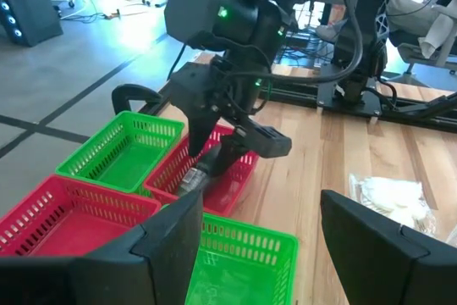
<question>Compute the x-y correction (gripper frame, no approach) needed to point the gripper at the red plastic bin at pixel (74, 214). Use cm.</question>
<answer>It's 22.8 centimetres to the left and 13.9 centimetres down.</answer>
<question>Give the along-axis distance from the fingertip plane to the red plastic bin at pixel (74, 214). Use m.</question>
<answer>0.209 metres in the pointing direction.</answer>
